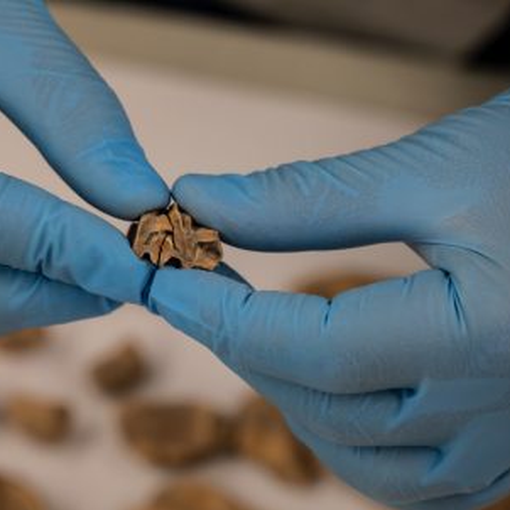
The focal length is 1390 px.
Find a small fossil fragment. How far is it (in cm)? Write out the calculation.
Position in the image: (174, 433)
Opposite edges: (120, 424), (228, 438)
Size in pixels = √((228 - 120)² + (438 - 424)²) = 109 px
Real size ≈ 3.3 cm
Distance from the camera = focal length × real size / size in pixels = 1390 × 3.3 / 109 = 42.1 cm
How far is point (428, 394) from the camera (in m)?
0.334
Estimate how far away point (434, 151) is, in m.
0.339
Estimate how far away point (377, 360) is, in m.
0.330
